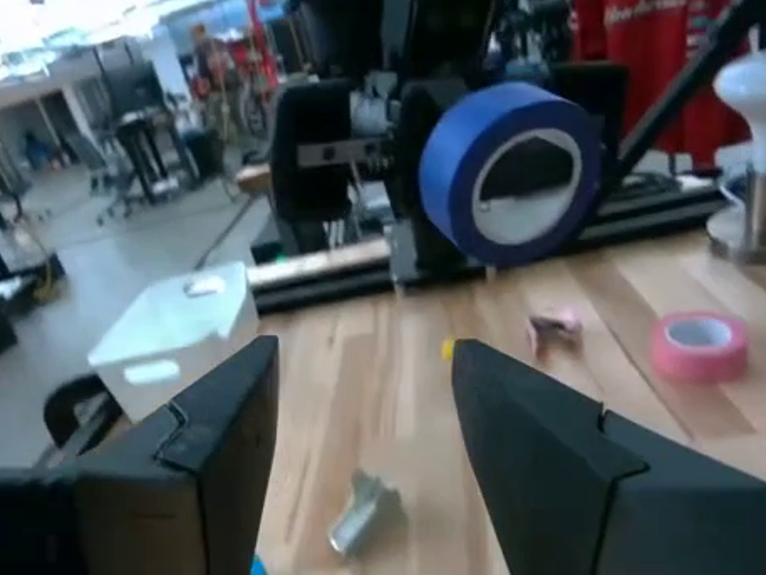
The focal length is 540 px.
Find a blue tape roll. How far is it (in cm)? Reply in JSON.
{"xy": [512, 113], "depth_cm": 17.5}
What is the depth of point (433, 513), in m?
0.362
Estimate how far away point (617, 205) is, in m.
0.664
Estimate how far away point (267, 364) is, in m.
0.091
